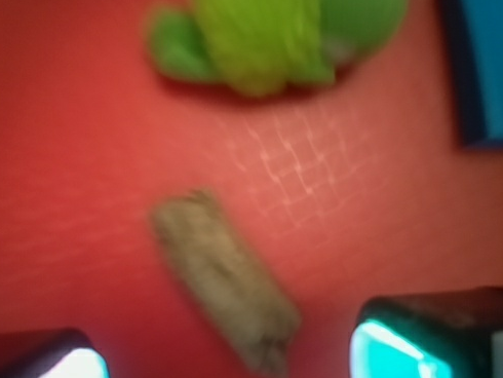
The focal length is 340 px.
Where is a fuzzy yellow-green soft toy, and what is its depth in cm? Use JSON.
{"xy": [257, 35], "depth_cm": 8.1}
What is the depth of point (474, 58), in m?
0.099
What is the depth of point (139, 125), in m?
0.109
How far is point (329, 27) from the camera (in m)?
0.082
